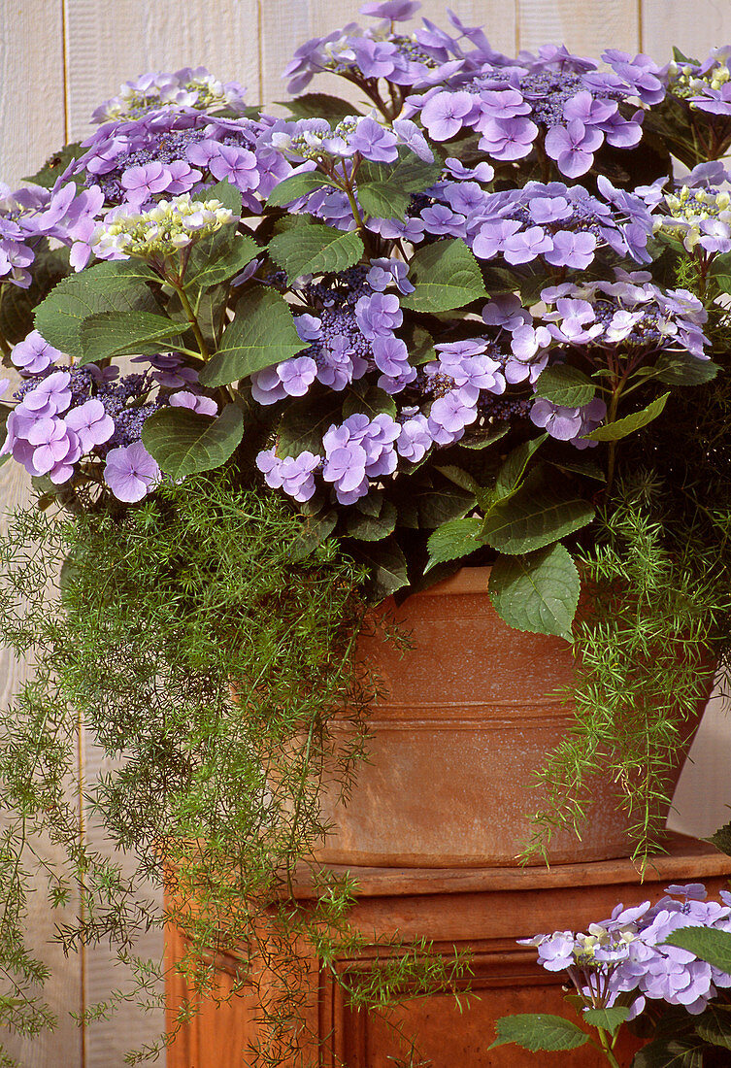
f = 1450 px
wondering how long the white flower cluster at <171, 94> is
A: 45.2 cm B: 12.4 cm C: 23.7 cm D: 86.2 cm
B
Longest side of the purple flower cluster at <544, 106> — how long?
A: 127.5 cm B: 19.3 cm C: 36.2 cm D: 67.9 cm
B
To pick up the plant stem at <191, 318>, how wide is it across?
0.5 cm
